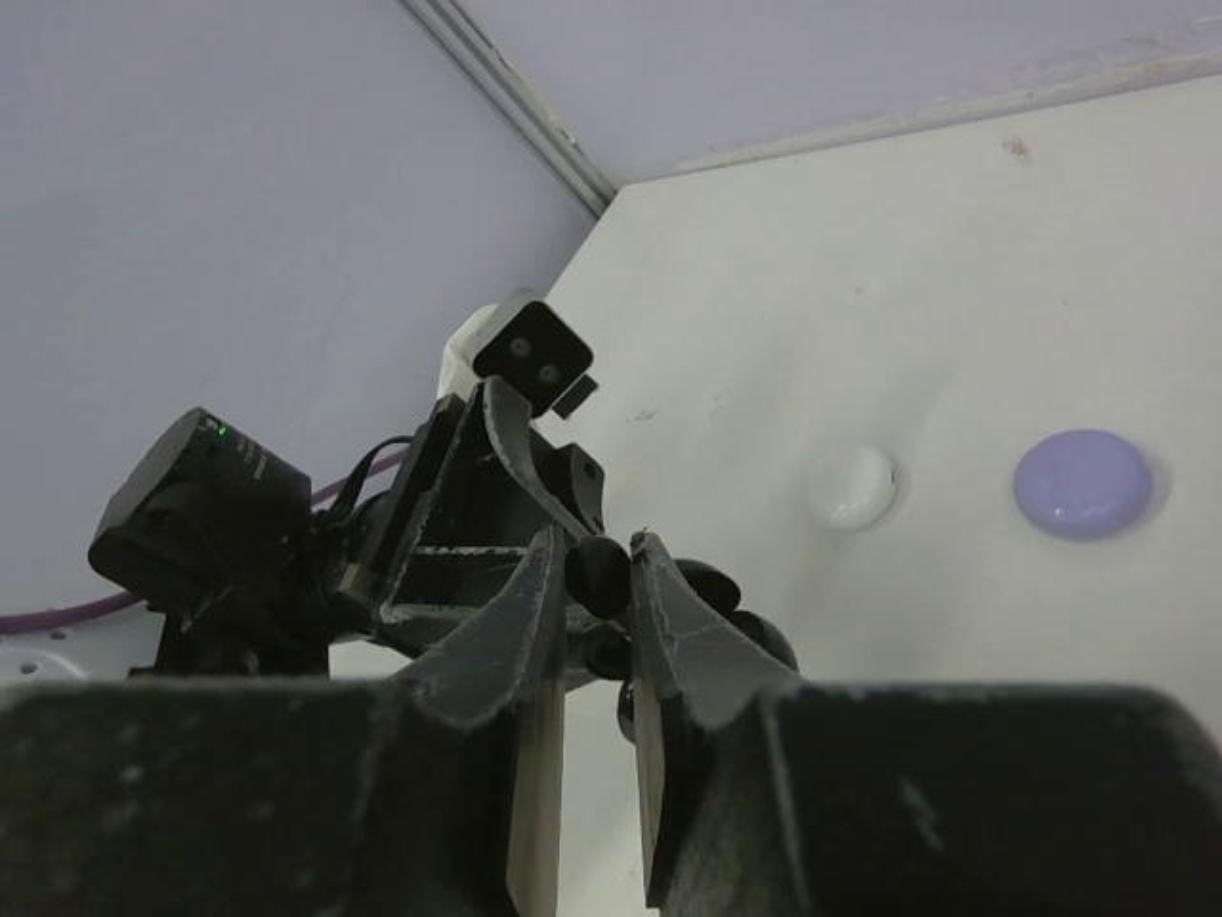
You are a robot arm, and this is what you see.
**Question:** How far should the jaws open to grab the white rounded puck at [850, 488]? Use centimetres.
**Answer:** 4.6 centimetres

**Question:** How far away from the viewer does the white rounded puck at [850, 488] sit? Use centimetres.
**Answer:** 38.9 centimetres

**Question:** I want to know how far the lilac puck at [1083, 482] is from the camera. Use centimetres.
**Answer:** 30.2 centimetres

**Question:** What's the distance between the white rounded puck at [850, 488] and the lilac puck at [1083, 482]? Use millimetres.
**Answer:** 111 millimetres

